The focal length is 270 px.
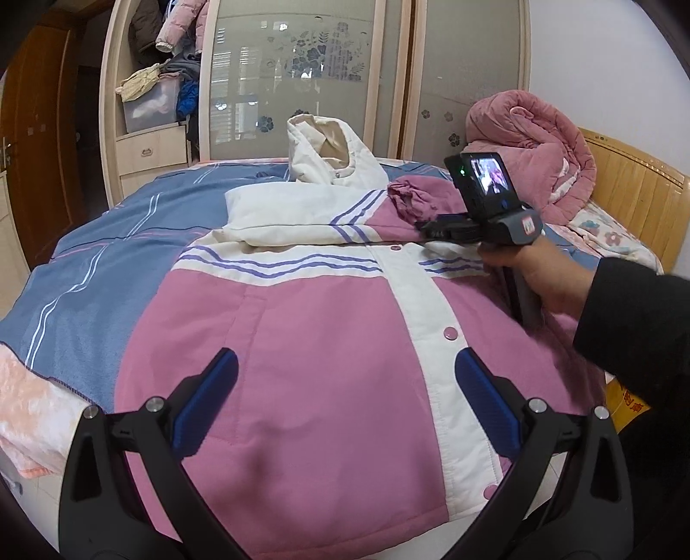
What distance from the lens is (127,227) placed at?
377 mm

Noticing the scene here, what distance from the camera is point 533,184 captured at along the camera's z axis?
71.8 centimetres

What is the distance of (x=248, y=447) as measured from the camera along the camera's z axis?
13.7 cm

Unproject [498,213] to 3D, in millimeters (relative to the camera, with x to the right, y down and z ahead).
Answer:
(158, -63, 238)

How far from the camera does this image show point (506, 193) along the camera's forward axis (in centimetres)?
24.6

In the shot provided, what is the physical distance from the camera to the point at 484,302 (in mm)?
274

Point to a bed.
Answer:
(86, 276)

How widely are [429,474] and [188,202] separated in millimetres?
581

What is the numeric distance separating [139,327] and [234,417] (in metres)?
0.119

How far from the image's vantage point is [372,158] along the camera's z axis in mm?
607

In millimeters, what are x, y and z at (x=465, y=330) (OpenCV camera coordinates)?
(121, 57, 244)

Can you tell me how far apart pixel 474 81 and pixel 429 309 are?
151.3cm

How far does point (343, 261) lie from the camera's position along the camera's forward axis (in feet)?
1.011

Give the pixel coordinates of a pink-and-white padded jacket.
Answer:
(324, 345)

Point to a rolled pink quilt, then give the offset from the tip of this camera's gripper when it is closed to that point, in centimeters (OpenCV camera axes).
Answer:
[535, 147], offset (75.5, -54.1, 63.5)

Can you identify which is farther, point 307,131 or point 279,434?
point 307,131

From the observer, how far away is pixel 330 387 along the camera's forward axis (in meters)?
0.176

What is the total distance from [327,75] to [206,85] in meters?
0.546

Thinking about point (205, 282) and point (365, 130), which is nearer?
point (205, 282)

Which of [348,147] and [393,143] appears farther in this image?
[393,143]
